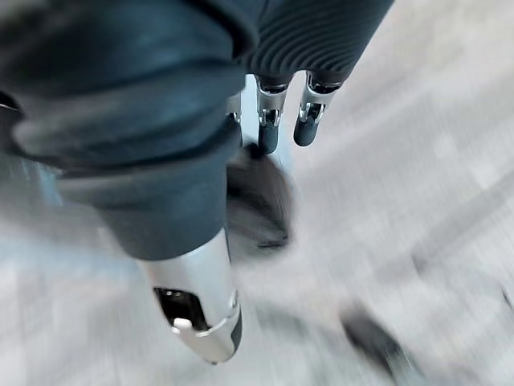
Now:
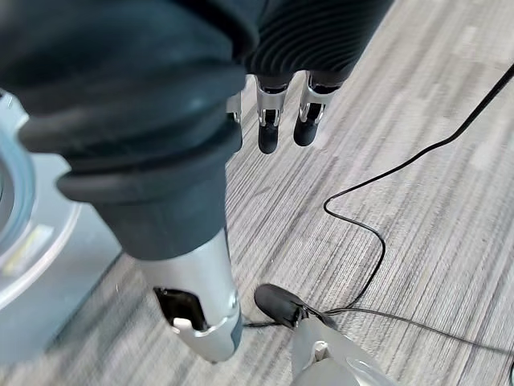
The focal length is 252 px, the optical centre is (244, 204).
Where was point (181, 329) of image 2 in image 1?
on the gripper
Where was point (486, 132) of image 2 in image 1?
out of view
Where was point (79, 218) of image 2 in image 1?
hidden
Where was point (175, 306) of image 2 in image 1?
on the gripper
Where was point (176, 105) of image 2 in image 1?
on the gripper
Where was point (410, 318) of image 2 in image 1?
out of view
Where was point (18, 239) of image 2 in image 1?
hidden
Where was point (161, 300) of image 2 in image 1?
on the gripper
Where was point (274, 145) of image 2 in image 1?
on the gripper
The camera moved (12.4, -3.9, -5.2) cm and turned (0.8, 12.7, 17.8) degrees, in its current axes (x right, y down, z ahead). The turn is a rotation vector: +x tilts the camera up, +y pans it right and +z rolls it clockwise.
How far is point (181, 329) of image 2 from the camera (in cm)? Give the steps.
Match in image 1: it moves with the camera, so can't triangulate
Depth ≈ 7.3 cm
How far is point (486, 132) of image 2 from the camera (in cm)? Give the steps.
Match in image 1: out of view, so can't triangulate
Depth ≈ 66.9 cm
